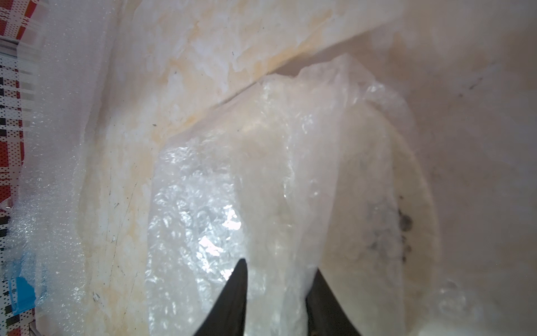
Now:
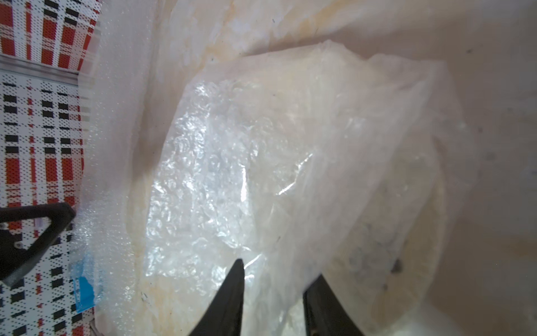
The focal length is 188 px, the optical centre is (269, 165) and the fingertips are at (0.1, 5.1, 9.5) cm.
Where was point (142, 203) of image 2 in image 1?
[97, 201]
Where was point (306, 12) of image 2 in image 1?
[260, 54]
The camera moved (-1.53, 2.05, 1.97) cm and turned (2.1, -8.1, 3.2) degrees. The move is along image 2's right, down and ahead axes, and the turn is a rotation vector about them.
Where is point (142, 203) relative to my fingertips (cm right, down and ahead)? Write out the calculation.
Same point in image 1: (97, 201)
Lens distortion: small
Corrected for the turn = (97, 201) rotated by (-2.1, 8.1, -3.2) degrees = (142, 212)
Disparity in y = 212 - 203 = 9 px, too small to triangulate
Depth by eye ≈ 28.2 cm
Right of the camera ≈ -19.2 cm
Down from the camera ≈ 5.3 cm
Offset = (right, down, depth) - fingertips = (-19.2, 5.3, 28.2) - (0.1, 5.1, 9.5) = (-19.3, 0.2, 18.7) cm
Between the fingers? no
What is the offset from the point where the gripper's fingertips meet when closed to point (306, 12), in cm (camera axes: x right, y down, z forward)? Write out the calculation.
Same point in image 1: (260, 54)
Lens distortion: small
Corrected for the turn = (260, 54) rotated by (-2.1, 8.1, -3.2) degrees = (281, 63)
Disparity in y = 63 - 12 = 51 px
Pixels from centre = 63 - 165 = -102 px
Depth = (focal length × move down - pixels from centre × move ahead) / disparity = (188 × 2.05 - (-102) × 1.97) / 51 = (385.4 - (-200.94)) / 51 = 586.34 / 51 = 11.5 cm
Right of the camera ≈ 2.2 cm
Down from the camera ≈ -8.7 cm
Offset = (right, down, depth) - fingertips = (2.2, -8.7, 11.5) - (0.1, 5.1, 9.5) = (2.1, -13.8, 2.0) cm
Between the fingers? no
